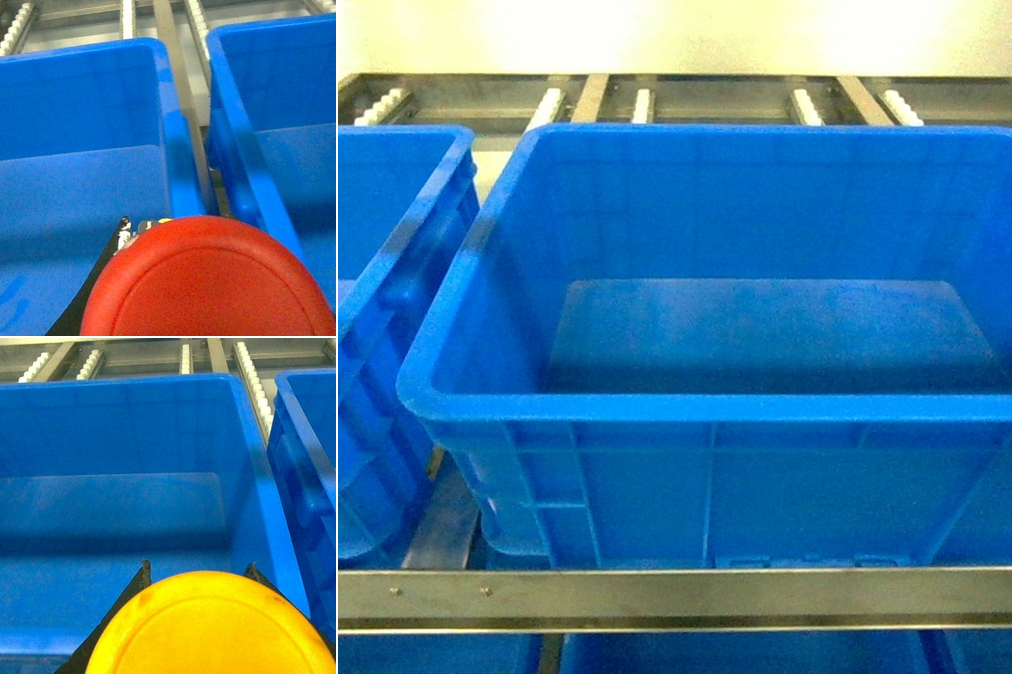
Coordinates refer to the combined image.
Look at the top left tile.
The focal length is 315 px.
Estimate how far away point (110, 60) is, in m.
0.335
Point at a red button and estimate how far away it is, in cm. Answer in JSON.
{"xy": [205, 290], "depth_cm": 6.4}
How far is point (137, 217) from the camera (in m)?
0.371
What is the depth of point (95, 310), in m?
0.066
